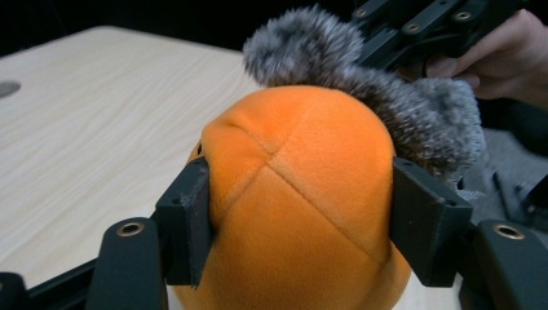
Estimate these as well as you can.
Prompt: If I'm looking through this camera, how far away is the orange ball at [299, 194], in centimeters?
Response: 7.7 cm or so.

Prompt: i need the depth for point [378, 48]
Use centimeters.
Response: That's 12.5 cm.

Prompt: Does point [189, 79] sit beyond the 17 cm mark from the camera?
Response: Yes.

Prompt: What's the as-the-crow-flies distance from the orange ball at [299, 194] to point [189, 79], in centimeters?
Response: roughly 35.6 cm

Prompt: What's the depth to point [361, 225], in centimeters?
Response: About 7.8 cm.

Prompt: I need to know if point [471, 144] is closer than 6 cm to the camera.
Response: No.

